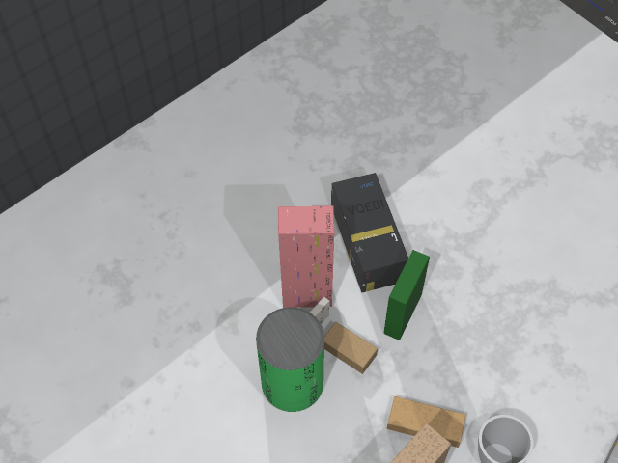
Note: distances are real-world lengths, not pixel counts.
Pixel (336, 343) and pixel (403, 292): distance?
10.0 centimeters
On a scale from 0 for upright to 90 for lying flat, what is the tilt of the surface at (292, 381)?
0 degrees
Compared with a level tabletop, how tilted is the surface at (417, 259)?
0 degrees
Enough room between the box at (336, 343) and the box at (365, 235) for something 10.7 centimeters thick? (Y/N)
N
